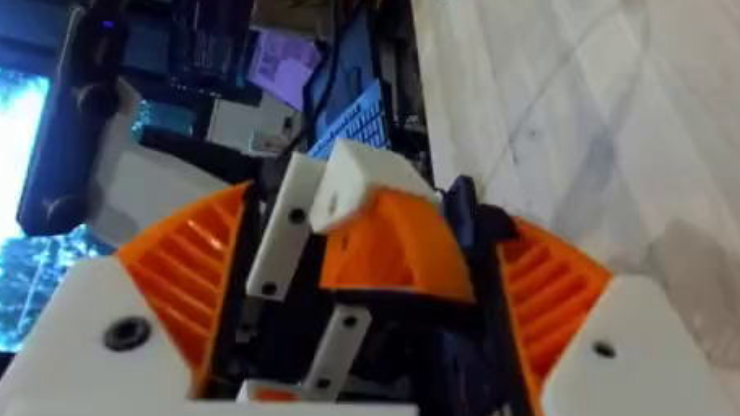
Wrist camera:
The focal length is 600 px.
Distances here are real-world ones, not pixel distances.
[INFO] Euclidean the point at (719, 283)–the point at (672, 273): 3 cm
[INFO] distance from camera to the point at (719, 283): 27 cm
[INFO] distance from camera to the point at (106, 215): 31 cm
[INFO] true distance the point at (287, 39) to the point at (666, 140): 170 cm
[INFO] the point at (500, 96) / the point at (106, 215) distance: 33 cm
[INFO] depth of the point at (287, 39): 188 cm
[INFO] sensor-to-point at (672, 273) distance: 29 cm
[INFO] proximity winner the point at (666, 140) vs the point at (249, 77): the point at (666, 140)
